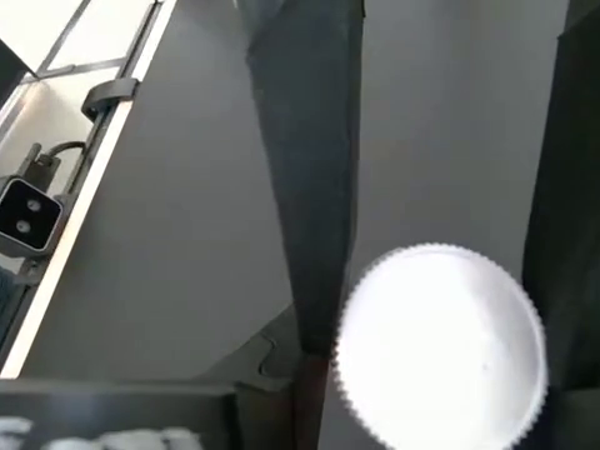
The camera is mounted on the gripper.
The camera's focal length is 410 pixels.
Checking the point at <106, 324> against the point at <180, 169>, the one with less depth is the point at <106, 324>.
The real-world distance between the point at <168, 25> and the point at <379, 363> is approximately 488 mm.
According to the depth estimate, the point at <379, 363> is 57 mm from the camera.
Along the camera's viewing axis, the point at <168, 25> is 454 mm out.
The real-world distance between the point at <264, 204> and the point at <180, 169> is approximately 88 mm.
